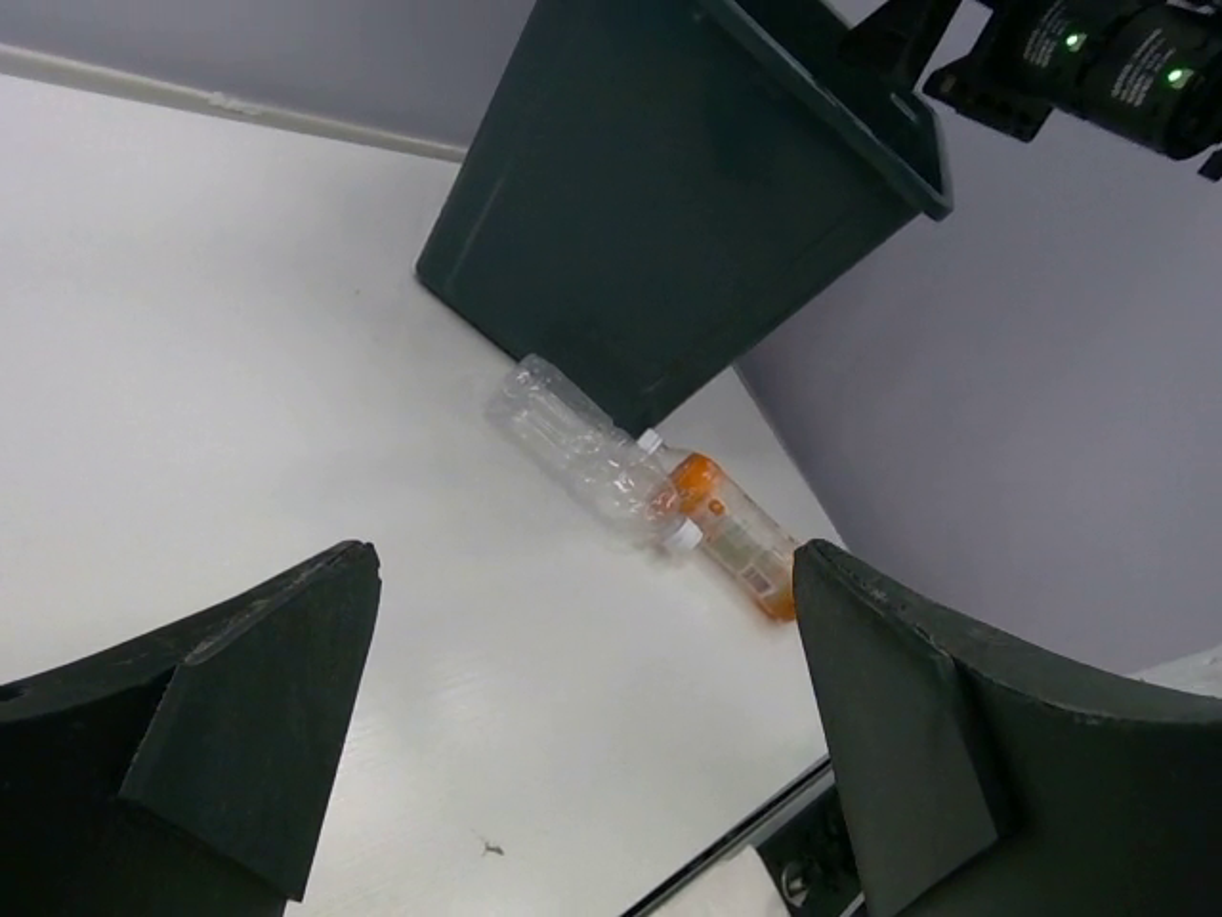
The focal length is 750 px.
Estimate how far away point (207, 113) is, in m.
0.637
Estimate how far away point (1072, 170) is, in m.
0.692
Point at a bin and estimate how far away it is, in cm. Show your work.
Position in the image: (650, 213)
Edge pixels: (522, 39), (790, 313)
Apparent size = √((790 - 522)² + (313 - 39)²) = 383 px
Real size ≈ 26.8 cm
Distance = focal length × real size / apparent size = 750 × 26.8 / 383 = 52.5 cm
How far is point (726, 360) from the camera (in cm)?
60.9
